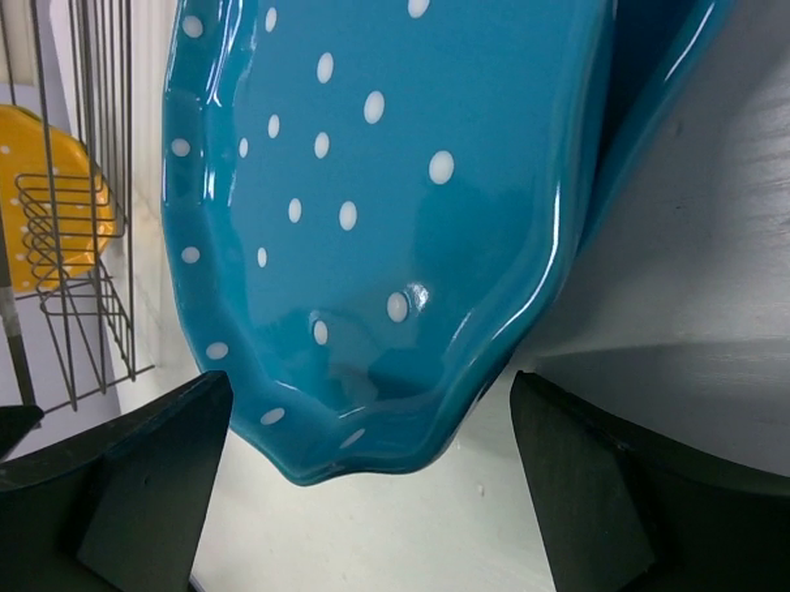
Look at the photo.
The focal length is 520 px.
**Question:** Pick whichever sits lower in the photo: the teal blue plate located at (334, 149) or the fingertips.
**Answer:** the fingertips

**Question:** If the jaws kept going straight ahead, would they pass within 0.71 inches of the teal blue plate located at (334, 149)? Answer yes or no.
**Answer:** no

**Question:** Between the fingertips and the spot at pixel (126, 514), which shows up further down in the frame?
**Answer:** the spot at pixel (126, 514)

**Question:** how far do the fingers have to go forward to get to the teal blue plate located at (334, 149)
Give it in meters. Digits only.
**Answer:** 0.057

